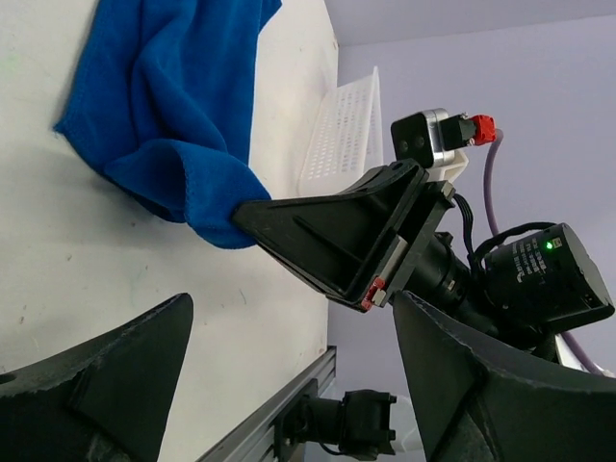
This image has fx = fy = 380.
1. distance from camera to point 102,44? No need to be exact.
Around 0.21 m
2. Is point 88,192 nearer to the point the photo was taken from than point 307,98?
Yes
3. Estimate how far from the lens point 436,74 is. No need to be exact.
Around 0.88 m
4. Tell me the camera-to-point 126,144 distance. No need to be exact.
Around 0.23 m
